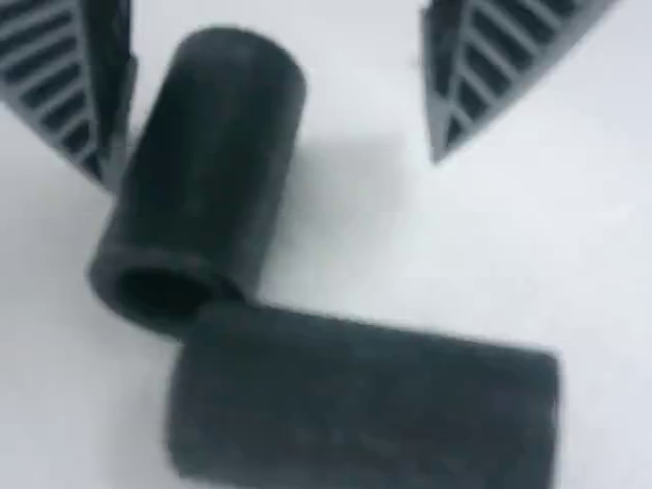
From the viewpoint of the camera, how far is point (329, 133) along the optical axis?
0.129 meters

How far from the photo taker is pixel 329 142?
12.9 cm

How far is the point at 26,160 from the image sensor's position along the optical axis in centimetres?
13.2

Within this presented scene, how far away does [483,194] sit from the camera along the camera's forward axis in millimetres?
131

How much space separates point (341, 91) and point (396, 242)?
0.153 ft

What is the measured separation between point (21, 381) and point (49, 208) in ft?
0.280

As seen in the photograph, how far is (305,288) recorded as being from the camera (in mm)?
150

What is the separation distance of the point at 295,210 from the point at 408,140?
0.038 metres

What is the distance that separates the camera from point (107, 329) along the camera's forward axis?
16.2 centimetres

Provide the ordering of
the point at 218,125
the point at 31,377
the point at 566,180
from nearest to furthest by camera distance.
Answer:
the point at 218,125, the point at 566,180, the point at 31,377

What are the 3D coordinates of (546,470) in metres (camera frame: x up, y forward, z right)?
(-0.038, 0.076, 0.037)

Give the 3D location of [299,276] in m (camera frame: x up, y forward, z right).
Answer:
(-0.013, 0.148, -0.007)

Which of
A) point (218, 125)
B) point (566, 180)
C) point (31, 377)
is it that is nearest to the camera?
point (218, 125)

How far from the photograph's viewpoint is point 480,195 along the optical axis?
131 millimetres

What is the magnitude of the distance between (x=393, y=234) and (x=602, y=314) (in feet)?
0.231

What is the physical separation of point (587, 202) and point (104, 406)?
186 mm

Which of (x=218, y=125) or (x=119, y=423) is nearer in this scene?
(x=218, y=125)

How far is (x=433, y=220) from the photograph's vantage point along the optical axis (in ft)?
0.444

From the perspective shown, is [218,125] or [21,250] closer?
[218,125]

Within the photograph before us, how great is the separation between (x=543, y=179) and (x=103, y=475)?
217 millimetres

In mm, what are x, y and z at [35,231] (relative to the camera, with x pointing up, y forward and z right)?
(2, 143, -88)

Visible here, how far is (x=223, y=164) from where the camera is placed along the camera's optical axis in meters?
0.093
